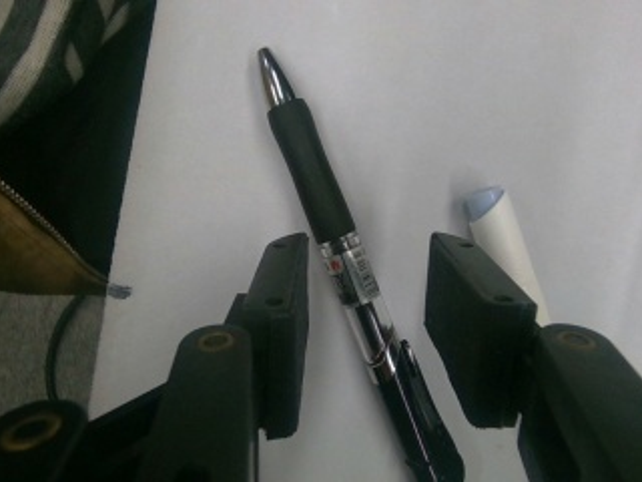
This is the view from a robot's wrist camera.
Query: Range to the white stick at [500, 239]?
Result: about 12.1cm
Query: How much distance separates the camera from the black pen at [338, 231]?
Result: about 11.9cm
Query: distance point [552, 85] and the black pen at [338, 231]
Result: about 7.9cm
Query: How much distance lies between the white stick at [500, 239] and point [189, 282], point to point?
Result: about 8.9cm
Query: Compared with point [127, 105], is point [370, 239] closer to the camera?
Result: yes
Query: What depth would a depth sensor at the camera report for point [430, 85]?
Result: about 12.7cm
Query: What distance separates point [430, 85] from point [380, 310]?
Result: about 6.7cm
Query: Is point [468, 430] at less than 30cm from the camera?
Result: yes
